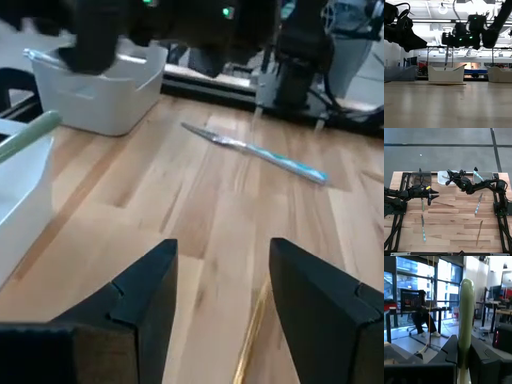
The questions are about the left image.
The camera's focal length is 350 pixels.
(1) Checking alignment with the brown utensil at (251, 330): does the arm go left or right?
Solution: right
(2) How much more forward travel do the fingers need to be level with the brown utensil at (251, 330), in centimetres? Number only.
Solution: 11.1
